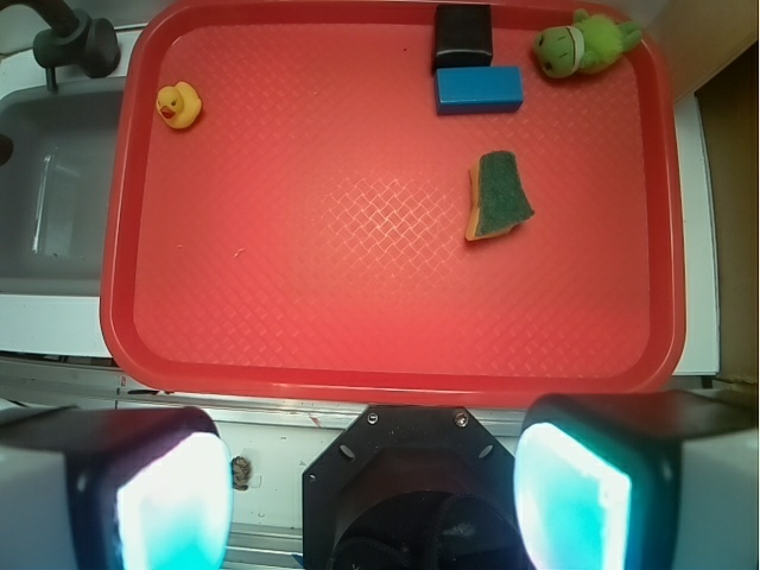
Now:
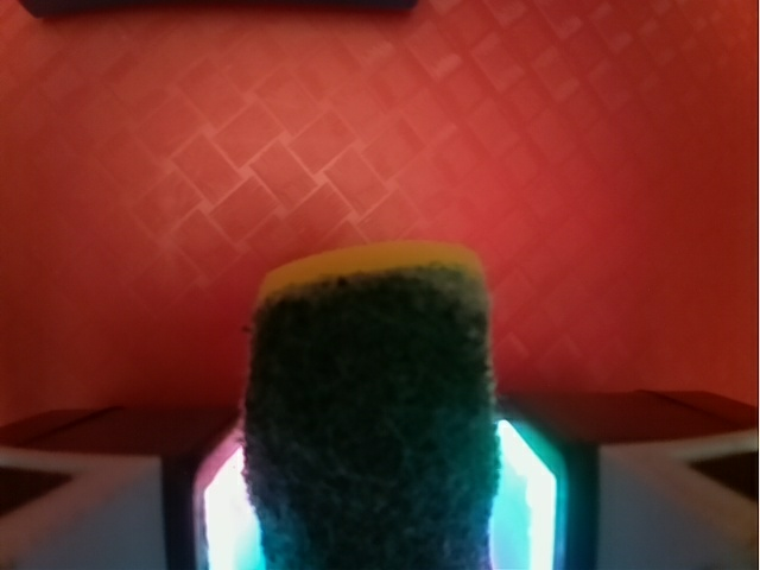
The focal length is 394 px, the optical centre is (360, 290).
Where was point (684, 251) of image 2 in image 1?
[593, 160]
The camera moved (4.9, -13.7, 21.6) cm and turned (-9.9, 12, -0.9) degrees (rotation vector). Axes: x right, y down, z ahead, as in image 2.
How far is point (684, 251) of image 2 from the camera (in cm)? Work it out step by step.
Same point in image 1: (593, 160)
Lens distortion: too large to triangulate
Depth ≈ 7.5 cm
